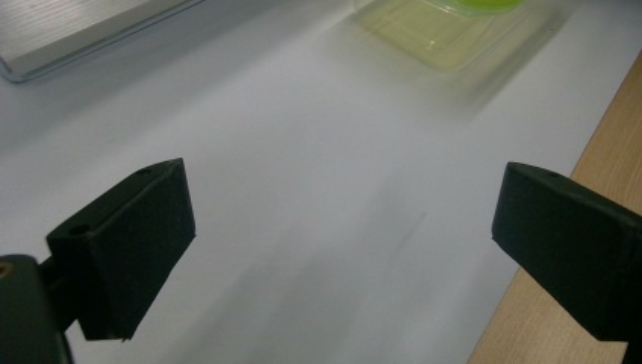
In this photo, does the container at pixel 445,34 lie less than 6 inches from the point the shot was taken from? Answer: no
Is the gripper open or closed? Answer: It is open.
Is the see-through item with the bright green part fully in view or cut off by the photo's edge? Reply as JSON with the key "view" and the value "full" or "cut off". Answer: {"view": "cut off"}
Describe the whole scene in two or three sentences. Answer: Two black gripper jaws reach in from the left and right over a smooth white surface, with nothing between them. At the top there is a clear plastic container with something bright green, and a silvery flat object with a clear edge sits in the top left corner. A light brown wood-look surface runs along the right side.
